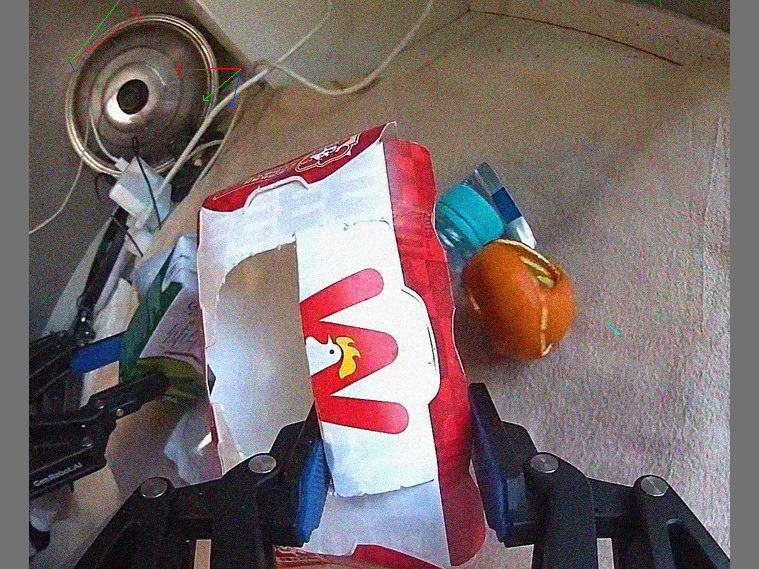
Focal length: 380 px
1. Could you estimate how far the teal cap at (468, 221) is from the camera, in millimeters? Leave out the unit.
152
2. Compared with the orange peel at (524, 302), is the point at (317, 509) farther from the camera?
no
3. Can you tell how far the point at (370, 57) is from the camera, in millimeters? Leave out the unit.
383
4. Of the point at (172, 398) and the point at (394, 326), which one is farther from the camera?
point at (172, 398)
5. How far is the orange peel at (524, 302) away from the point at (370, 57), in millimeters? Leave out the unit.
386
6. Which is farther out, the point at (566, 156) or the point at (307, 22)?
point at (307, 22)
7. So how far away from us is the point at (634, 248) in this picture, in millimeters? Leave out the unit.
137
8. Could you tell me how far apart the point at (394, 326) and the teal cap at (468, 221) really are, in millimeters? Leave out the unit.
76
